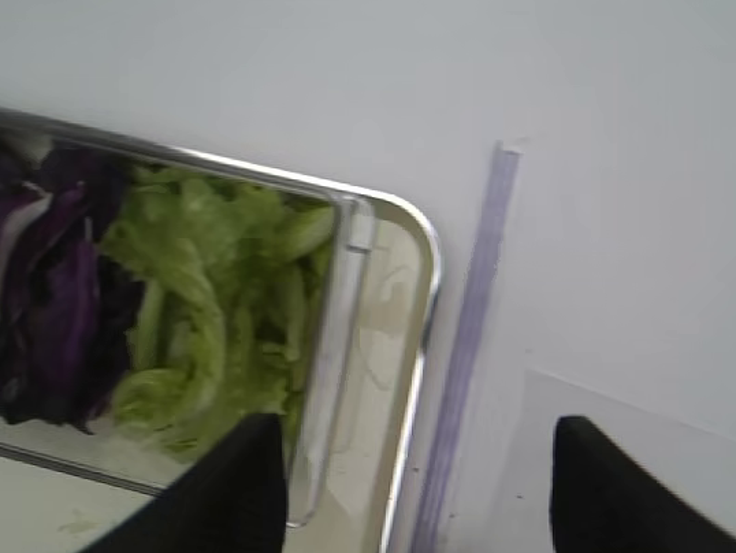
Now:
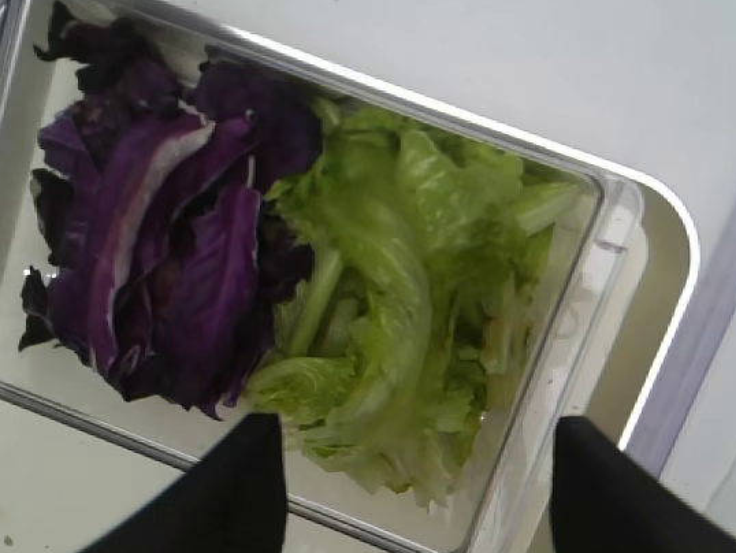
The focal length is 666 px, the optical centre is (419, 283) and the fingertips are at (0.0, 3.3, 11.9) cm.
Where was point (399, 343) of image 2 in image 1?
[218, 347]
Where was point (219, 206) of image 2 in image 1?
[66, 258]
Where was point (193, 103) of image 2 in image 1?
[37, 181]
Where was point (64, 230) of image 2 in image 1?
out of view
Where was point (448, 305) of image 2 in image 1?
[230, 307]
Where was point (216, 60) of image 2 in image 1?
[58, 149]
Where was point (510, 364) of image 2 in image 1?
[304, 351]
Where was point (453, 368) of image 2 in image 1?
[261, 361]
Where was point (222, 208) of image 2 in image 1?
[68, 260]
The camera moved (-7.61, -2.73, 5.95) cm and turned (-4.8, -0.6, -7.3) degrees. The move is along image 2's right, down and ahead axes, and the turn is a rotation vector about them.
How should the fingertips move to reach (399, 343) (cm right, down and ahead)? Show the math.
In image 1: (218, 347)
Lens distortion: small
With the camera's turn undone = (218, 347) rotated by (4.8, 0.6, 7.3) degrees = (223, 266)
Shift in x = 223 - 399 = -176 px
Pixels from centre = 223 - 419 = -196 px
Depth = (focal length * move right - pixels from centre * move ahead) / shift = (666 * (-7.61) - (-196) * 5.95) / (-176) = (-5068.26 - (-1166.2)) / (-176) = -3902.06 / (-176) = 22.2 cm
Right of the camera = (x - centre x) * depth / focal length = (399 - 419) * 22.2 / 666 = -0.7 cm
Down from the camera = (y - centre y) * depth / focal length = (343 - 283) * 22.2 / 666 = 2.0 cm
From the fingertips = (right, down, depth) - fingertips = (-0.7, 2.0, 22.2) - (0.0, 3.3, 11.9) = (-0.7, -1.3, 10.3) cm
Would closing now pinch that exact spot? no
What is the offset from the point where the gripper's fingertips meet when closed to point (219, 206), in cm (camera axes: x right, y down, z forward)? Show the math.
In image 1: (66, 258)
Lens distortion: small
With the camera's turn undone = (66, 258) rotated by (4.8, 0.6, 7.3) degrees = (81, 158)
Shift in x = 81 - 219 = -138 px
Pixels from centre = 81 - 419 = -338 px
Depth = (focal length * move right - pixels from centre * move ahead) / shift = (666 * (-7.61) - (-338) * 5.95) / (-138) = (-5068.26 - (-2011.1)) / (-138) = -3057.16 / (-138) = 22.2 cm
Right of the camera = (x - centre x) * depth / focal length = (219 - 419) * 22.2 / 666 = -6.7 cm
Down from the camera = (y - centre y) * depth / focal length = (206 - 283) * 22.2 / 666 = -2.6 cm
From the fingertips = (right, down, depth) - fingertips = (-6.7, -2.6, 22.2) - (0.0, 3.3, 11.9) = (-6.7, -5.9, 10.3) cm
Would closing now pinch that exact spot? no
